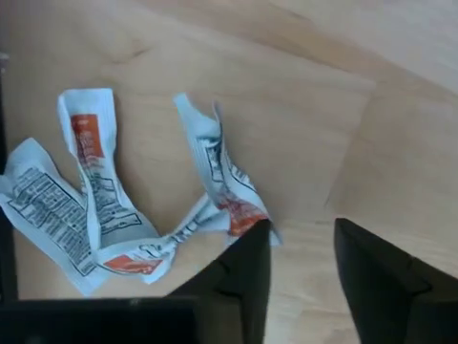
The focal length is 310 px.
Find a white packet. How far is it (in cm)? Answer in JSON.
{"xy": [36, 197], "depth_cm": 10.9}
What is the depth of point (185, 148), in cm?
10.6
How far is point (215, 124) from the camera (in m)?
0.10
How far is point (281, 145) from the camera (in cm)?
10.3
